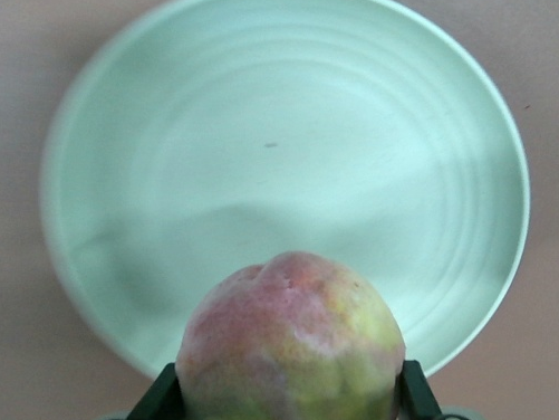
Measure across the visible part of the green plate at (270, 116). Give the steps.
Actual size ~ 24.1 cm
Edge pixels: (42, 178), (526, 174)
Size in the image = sqrt((526 - 42)**2 + (178 - 174)**2) = 484 px
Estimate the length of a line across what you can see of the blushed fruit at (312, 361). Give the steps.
Actual size ~ 7.3 cm
Edge pixels: (190, 417), (396, 324)
Size in the image = sqrt((396 - 190)**2 + (417 - 324)**2) = 226 px
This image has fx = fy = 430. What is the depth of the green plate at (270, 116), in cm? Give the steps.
Distance from the camera = focal length * actual size / size in the image = 430 * 24.1 / 484 = 21.4 cm
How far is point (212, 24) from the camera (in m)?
0.18
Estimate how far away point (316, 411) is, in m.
0.12
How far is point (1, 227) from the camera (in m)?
0.23
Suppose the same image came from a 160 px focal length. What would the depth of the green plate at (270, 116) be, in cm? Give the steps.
Distance from the camera = focal length * actual size / size in the image = 160 * 24.1 / 484 = 8.0 cm
